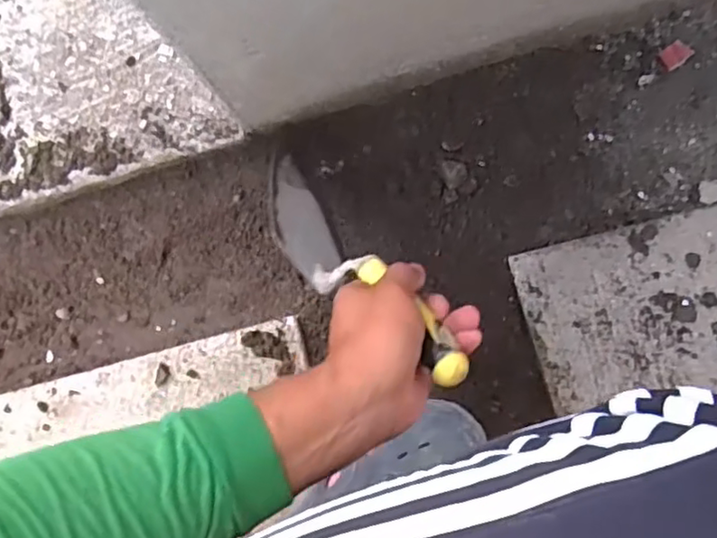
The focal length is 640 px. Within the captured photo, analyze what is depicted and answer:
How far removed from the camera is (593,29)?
61.8 cm

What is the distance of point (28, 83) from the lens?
66.8 cm

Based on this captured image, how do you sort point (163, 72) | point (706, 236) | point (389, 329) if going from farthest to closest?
point (163, 72), point (706, 236), point (389, 329)

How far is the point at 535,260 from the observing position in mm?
612

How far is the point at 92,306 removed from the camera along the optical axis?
683 mm

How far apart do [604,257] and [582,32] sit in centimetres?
21.8

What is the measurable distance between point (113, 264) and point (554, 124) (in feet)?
1.564

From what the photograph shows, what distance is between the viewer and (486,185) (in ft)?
2.082

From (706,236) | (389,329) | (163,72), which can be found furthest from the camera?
(163,72)

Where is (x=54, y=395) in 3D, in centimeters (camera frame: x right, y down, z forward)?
(-30.6, 12.8, 64.5)

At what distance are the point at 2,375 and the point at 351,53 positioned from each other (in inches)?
19.54

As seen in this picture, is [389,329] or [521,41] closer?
[389,329]

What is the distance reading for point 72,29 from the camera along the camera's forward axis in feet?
2.193

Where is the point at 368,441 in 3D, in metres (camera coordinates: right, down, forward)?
(0.006, 0.106, 0.392)

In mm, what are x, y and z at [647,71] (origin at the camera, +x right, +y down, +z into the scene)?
(285, -194, 630)

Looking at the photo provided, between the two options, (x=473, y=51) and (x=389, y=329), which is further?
(x=473, y=51)

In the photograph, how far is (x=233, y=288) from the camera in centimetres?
66.5

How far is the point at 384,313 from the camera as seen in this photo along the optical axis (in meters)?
0.415

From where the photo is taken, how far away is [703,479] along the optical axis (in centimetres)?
19.3

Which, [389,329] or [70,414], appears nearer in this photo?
[389,329]

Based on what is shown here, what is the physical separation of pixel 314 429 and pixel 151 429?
0.092m

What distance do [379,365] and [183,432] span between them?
0.398 ft

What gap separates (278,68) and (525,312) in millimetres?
317
